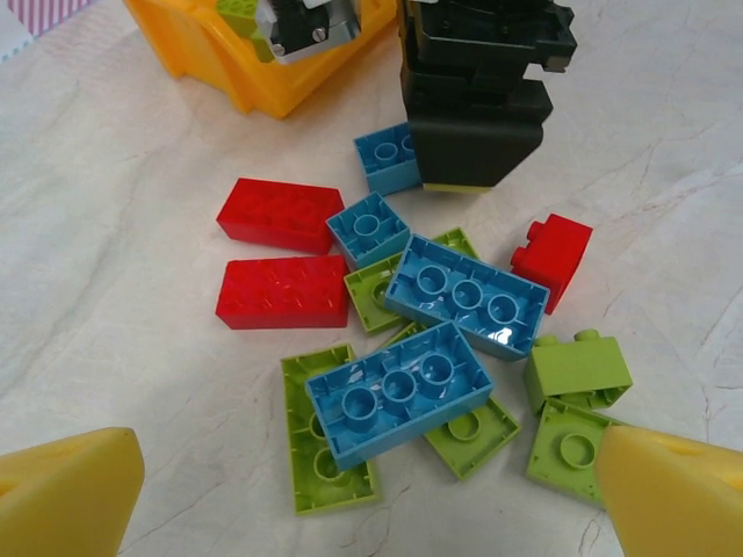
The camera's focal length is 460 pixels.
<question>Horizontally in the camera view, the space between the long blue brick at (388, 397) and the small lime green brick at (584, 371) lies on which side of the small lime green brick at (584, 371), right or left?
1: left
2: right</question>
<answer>1</answer>
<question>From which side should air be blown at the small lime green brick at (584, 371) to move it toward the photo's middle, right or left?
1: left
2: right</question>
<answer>2</answer>
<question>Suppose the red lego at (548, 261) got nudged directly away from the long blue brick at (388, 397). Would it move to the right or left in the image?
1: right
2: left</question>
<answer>1</answer>
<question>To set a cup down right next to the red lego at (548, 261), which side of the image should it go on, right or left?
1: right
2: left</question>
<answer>1</answer>
